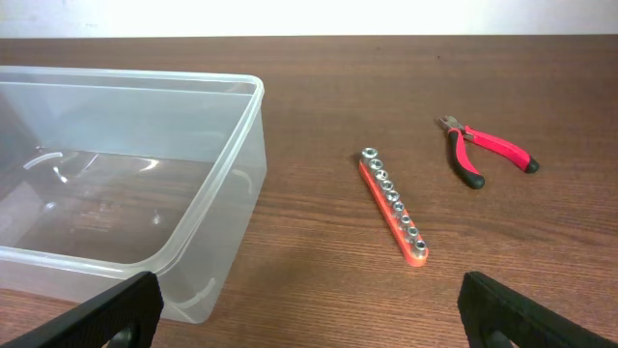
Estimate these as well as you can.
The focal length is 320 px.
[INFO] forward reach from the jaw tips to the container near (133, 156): 26.6 cm
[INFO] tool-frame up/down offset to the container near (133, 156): Down: 6.2 cm
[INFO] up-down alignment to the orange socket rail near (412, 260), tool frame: Down: 8.9 cm
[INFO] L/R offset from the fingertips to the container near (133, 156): Left: 20.3 cm
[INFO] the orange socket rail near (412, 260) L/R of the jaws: Right
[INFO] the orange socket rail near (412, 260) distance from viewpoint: 23.9 cm
